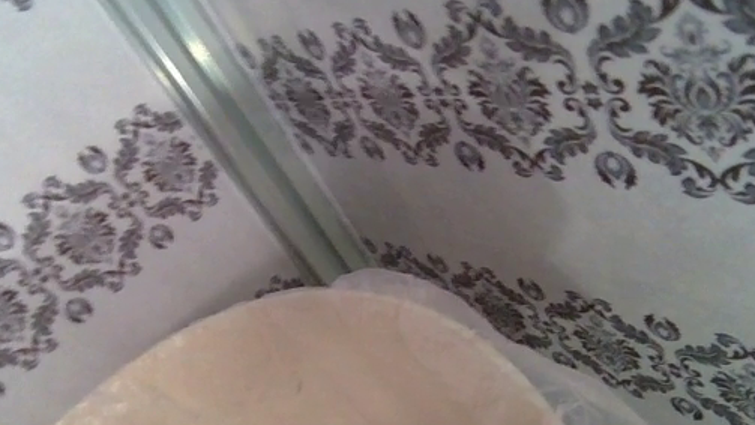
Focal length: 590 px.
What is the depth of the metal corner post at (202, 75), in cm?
32.2
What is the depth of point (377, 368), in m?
0.246
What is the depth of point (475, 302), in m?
0.321
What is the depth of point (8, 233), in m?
0.292
